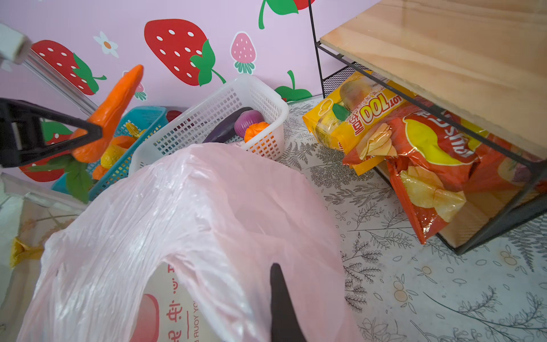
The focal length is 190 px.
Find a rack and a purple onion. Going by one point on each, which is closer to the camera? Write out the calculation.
Rack: pixel (405, 12), depth ≈ 25.1 cm
Purple onion: pixel (251, 116), depth ≈ 44.1 cm
Depths: 25.1 < 44.1
Closer to the camera: rack
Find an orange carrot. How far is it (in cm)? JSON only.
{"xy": [107, 115], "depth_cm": 24.4}
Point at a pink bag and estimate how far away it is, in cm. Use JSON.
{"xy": [149, 215], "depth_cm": 17.1}
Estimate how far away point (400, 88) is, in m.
0.208
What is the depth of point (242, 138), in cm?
51.1
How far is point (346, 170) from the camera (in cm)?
34.4
